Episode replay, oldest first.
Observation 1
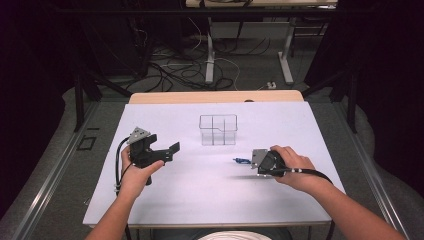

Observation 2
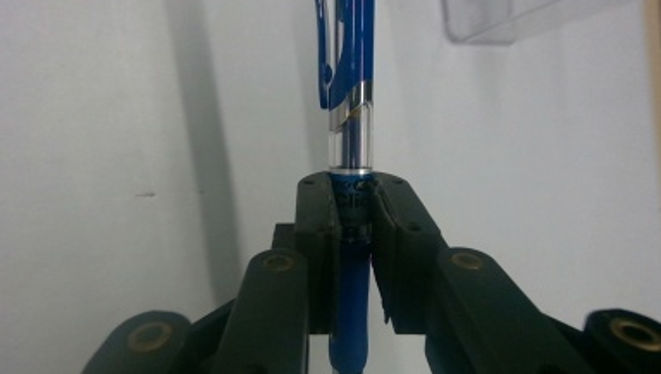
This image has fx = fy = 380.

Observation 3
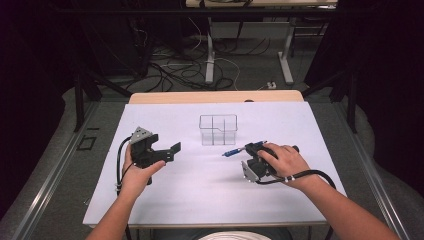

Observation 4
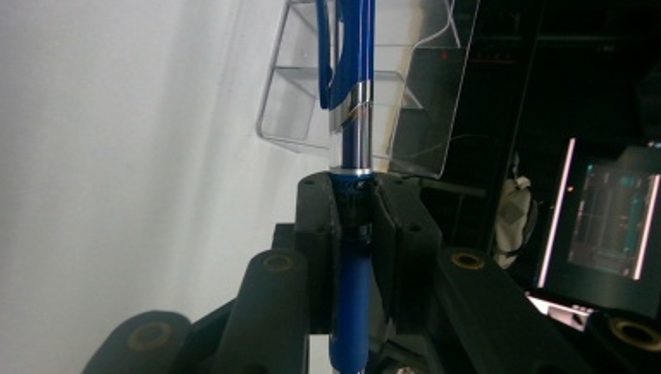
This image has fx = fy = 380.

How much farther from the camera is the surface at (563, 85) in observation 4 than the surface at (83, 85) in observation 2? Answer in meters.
1.596 m
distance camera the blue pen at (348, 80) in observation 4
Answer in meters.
0.081 m
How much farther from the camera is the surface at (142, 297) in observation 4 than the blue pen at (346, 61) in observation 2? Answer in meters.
0.092 m
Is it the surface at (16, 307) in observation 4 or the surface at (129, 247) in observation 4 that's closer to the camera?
the surface at (16, 307) in observation 4
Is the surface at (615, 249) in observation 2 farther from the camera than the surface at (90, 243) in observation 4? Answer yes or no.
yes
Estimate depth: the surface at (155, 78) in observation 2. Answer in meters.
0.129 m
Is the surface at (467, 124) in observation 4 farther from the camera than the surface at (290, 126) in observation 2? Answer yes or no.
yes
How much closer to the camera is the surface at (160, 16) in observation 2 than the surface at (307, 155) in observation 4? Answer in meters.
0.152 m
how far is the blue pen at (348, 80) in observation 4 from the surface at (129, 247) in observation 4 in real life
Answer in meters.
0.132 m
